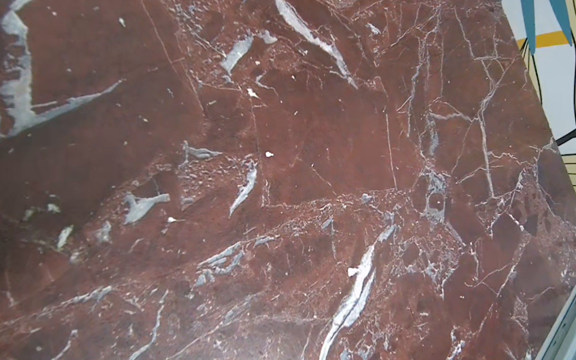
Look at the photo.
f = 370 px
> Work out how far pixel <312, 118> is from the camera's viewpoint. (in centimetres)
27.4
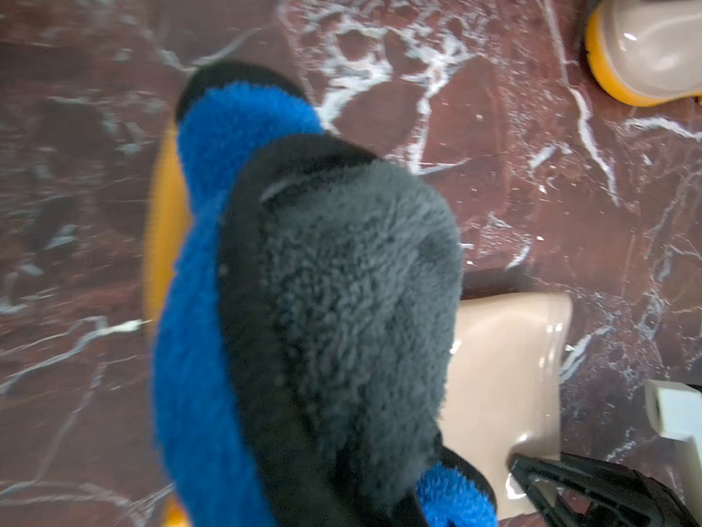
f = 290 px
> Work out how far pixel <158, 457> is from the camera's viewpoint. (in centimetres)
18.2
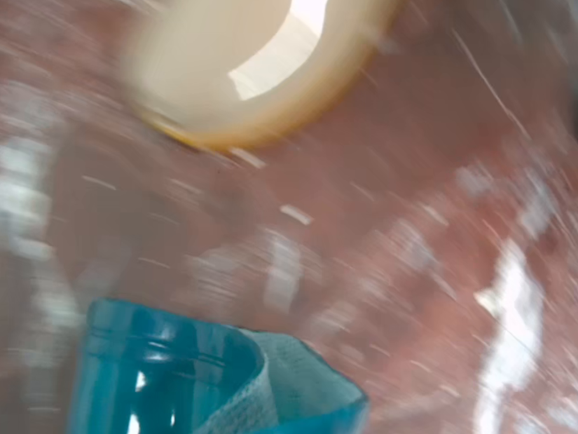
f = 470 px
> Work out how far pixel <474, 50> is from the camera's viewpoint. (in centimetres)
25.6
